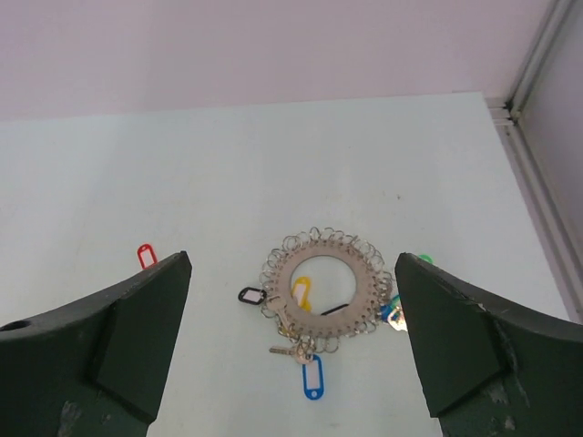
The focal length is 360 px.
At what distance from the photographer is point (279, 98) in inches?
26.18

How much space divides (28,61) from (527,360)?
827mm

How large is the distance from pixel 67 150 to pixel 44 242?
0.211 m

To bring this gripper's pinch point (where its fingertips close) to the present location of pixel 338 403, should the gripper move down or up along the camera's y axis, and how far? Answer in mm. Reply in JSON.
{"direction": "down", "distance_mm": 179}

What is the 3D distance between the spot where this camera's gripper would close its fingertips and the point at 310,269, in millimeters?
329

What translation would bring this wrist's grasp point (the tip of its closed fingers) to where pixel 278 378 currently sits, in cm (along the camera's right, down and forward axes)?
(-1.8, 16.1, 25.2)

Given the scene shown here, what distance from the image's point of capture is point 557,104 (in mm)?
534

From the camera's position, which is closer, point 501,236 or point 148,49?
point 501,236

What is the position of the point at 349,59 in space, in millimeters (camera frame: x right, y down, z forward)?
(90, -270, 594)

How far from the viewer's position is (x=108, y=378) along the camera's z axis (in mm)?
86

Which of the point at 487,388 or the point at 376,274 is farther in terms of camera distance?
the point at 376,274

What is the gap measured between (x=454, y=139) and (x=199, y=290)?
0.454 m

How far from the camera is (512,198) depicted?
1.628ft

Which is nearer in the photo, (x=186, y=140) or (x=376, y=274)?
(x=376, y=274)

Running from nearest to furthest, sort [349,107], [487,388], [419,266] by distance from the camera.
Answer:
[487,388]
[419,266]
[349,107]

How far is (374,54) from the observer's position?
58.3 cm

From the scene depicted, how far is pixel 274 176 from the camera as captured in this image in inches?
22.57

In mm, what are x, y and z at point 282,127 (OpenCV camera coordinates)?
(-23, -167, 635)

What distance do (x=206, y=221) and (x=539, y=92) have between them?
0.580 meters

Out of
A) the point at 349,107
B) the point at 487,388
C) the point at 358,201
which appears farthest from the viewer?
the point at 349,107

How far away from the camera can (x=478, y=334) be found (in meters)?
0.083

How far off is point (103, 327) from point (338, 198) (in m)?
0.467

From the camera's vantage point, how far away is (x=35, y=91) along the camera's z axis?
0.682 meters

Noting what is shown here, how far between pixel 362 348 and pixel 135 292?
1.165 feet

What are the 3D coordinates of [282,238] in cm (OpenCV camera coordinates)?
(-1.8, 2.4, 50.6)

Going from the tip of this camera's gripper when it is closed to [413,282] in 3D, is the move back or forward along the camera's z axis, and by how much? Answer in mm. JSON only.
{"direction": "back", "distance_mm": 20}

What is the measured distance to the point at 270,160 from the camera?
594 mm
